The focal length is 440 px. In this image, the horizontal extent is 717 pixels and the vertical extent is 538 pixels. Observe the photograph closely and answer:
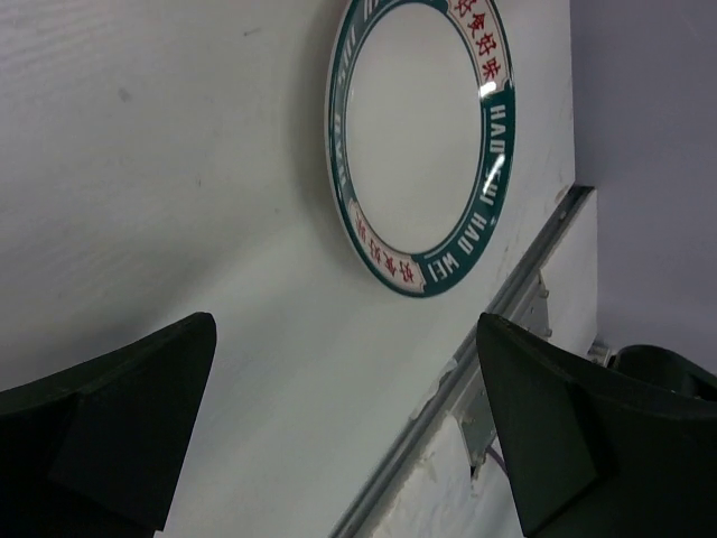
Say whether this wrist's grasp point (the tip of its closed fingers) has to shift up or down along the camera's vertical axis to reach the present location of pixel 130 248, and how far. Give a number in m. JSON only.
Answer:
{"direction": "up", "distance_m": 0.026}

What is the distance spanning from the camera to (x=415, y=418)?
335 millimetres

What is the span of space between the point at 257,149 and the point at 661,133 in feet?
1.69

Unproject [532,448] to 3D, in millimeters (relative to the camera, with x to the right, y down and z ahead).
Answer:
(41, 41, 104)

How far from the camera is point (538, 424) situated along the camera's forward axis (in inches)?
3.93

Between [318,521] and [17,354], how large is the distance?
7.83 inches

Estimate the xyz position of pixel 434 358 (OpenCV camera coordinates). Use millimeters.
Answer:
(56, 65, 342)

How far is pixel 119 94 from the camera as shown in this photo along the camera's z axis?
0.14m

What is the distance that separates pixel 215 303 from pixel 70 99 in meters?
0.09

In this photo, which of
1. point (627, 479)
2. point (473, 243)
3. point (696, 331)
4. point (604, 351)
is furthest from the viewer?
point (604, 351)

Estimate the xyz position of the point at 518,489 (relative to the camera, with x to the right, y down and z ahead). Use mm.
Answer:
(41, 56, 114)

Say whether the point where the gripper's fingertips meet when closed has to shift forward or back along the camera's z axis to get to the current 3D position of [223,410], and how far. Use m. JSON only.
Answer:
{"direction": "forward", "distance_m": 0.047}

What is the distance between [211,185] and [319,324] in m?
0.10

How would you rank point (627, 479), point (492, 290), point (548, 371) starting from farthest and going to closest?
point (492, 290)
point (548, 371)
point (627, 479)

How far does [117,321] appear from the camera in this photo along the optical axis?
154mm

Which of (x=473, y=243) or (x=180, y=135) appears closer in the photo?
(x=180, y=135)

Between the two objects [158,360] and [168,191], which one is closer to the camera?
[158,360]

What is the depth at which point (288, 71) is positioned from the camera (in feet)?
0.63

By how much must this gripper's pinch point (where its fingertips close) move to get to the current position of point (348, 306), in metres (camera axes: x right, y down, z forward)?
(-0.002, 0.002, 0.102)

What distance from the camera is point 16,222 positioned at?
12.8 cm

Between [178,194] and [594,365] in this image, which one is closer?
[594,365]

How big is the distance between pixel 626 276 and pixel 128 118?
0.68m

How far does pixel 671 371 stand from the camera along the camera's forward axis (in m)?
0.35

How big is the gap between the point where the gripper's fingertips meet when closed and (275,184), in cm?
8.1

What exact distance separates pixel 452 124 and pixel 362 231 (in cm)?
11.7

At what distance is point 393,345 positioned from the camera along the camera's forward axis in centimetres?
29.4

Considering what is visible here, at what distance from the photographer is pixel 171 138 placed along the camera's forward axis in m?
0.16
